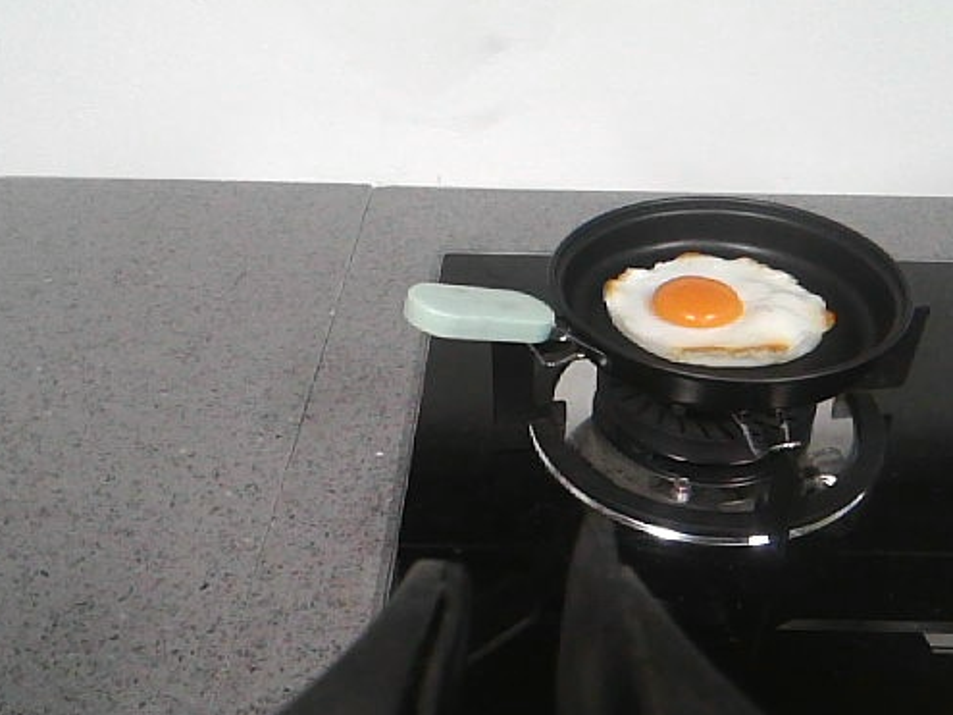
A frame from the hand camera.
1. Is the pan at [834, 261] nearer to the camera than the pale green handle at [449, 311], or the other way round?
The pale green handle
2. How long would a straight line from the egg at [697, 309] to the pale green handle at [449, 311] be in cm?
13.1 centimetres
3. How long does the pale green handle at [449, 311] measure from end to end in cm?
6.1 centimetres
